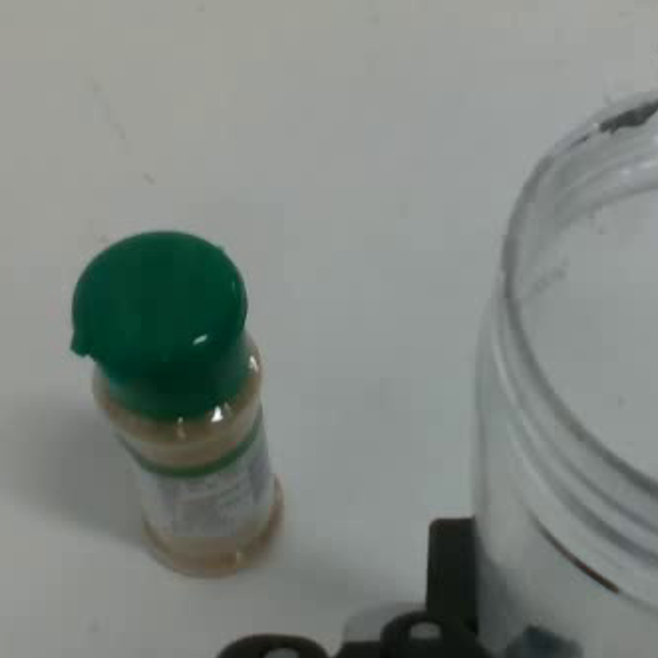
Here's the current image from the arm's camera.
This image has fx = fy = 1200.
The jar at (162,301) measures 1.3 inches across.
